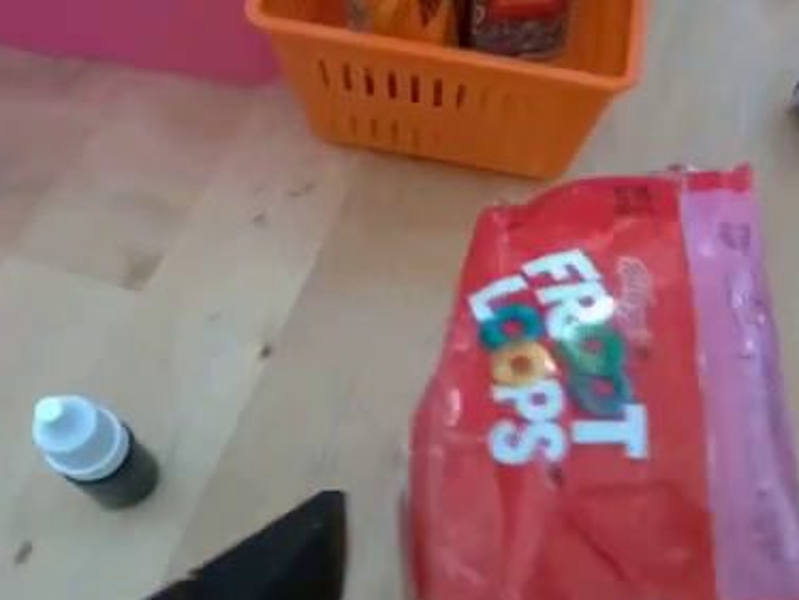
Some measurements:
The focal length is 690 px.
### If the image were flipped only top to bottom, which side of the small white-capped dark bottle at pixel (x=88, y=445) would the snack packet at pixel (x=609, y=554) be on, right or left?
right

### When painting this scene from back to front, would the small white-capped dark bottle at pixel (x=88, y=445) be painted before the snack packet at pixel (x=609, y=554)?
yes

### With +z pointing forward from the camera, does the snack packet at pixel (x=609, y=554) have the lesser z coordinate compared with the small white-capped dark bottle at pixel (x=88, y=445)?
yes

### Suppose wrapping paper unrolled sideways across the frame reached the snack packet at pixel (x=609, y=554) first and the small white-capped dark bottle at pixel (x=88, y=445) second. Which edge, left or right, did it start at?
right

